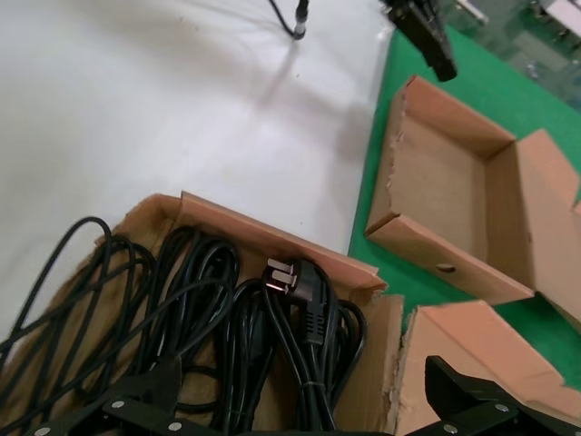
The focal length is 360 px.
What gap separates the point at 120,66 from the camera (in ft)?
1.236

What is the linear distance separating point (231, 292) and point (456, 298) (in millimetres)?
256

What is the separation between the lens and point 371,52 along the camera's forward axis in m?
0.594

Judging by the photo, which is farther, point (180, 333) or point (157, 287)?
point (157, 287)

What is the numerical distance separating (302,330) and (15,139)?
0.286 meters

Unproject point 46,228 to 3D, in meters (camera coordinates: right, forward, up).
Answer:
(-0.191, 0.274, -0.007)

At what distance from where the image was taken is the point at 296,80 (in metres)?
0.480

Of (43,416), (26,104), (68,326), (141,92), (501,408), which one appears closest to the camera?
(501,408)

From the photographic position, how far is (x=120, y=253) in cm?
26.9

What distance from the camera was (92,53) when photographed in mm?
371

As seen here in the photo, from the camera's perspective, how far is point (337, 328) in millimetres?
285

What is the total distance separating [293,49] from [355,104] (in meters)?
0.121

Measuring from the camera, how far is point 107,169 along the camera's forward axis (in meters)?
0.317

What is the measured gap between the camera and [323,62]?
1.723ft

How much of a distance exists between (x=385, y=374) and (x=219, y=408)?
129 millimetres

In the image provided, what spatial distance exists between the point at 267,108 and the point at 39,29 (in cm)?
24.6

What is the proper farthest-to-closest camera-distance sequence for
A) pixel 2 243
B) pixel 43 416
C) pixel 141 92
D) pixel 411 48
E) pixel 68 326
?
pixel 411 48
pixel 141 92
pixel 2 243
pixel 68 326
pixel 43 416

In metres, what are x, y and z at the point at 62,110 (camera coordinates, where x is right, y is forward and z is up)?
(-0.213, 0.326, 0.102)

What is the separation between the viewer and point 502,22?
3.201 meters

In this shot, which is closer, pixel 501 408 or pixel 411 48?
pixel 501 408

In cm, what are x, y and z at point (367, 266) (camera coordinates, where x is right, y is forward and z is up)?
(6.3, 30.1, -3.9)

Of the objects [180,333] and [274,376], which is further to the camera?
[274,376]

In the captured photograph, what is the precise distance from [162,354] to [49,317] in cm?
7.3
